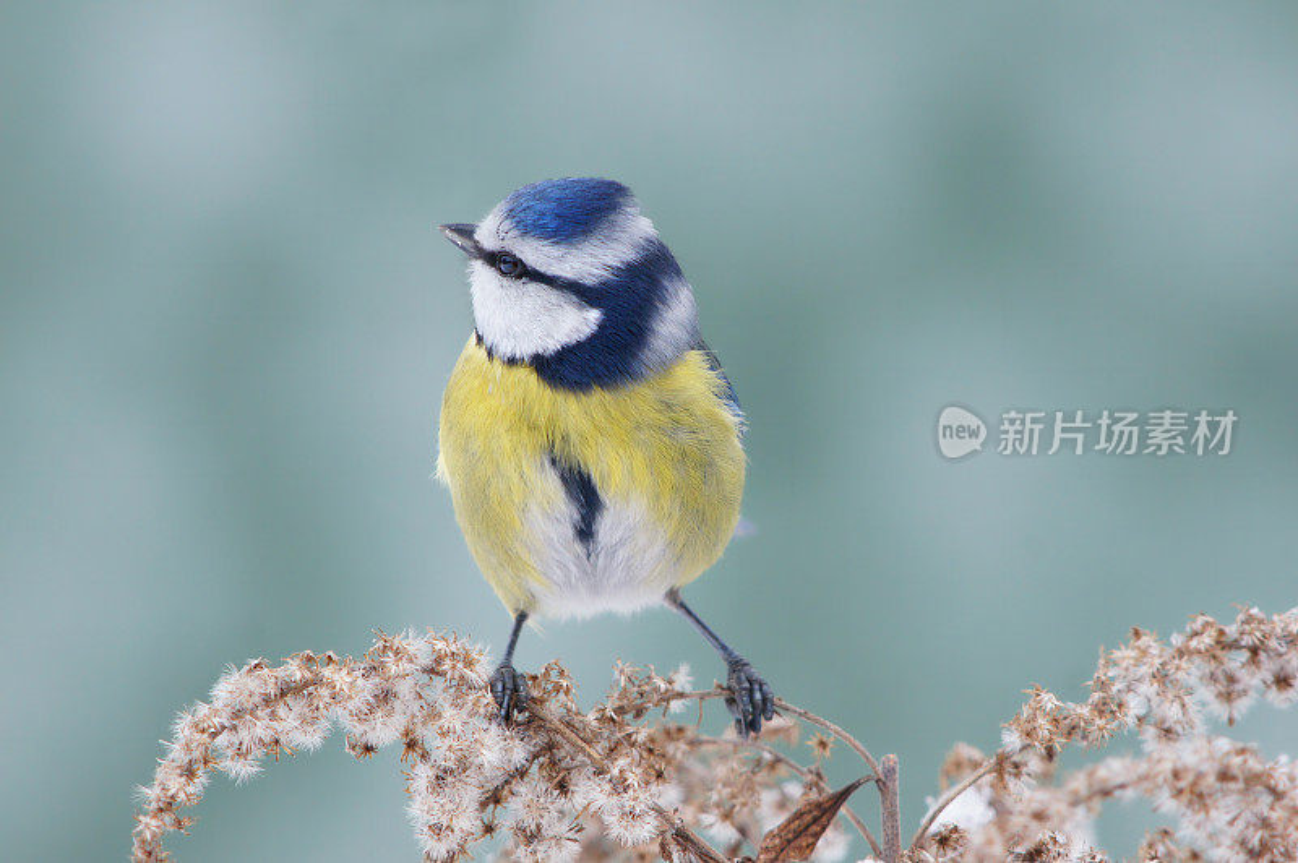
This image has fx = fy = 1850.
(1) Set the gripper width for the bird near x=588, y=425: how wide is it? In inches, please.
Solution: ~1.9 inches
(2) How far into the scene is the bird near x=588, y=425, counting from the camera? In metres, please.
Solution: ~0.297 metres
